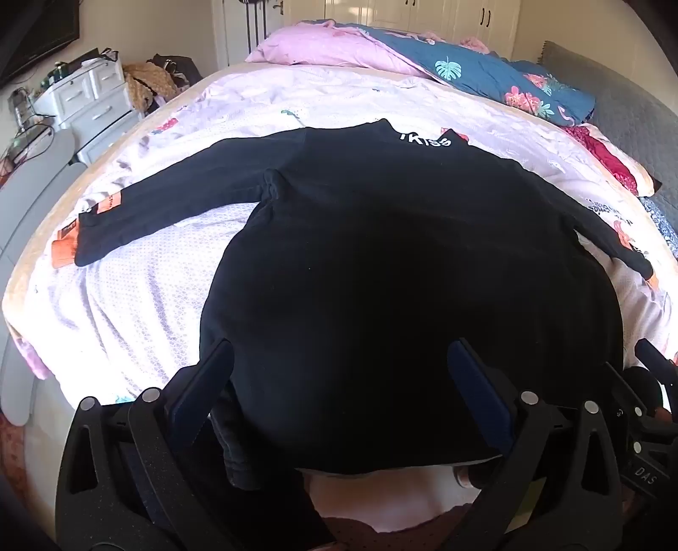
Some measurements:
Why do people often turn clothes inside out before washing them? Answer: It helps protect the outer side from fading and wear.
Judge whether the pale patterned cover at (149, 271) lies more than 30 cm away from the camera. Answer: no
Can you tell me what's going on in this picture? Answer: A black long-sleeved top with orange cuffs is spread out on a bed with a pale patterned cover, with the dark jaws of a gripper in front of it.
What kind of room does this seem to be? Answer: It looks like a bedroom.
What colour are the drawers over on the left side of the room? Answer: The drawers are white.
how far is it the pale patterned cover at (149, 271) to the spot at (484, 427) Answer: It comes to 26.4 cm.
